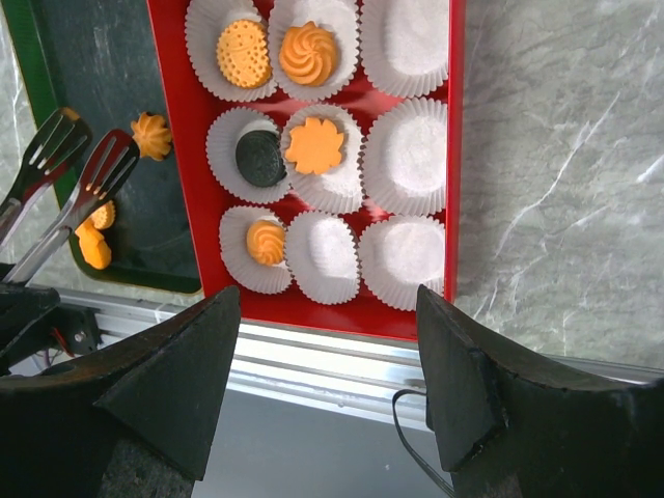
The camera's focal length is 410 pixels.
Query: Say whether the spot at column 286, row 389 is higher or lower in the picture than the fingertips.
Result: lower
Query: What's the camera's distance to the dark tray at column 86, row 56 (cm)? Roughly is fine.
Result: 37
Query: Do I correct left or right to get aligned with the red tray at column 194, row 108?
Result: left
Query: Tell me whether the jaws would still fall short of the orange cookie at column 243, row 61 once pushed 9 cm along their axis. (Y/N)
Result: Y
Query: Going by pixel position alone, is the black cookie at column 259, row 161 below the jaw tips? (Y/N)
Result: N
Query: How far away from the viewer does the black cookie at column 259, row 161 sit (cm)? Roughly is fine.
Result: 33
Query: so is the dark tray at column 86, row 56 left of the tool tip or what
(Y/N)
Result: Y
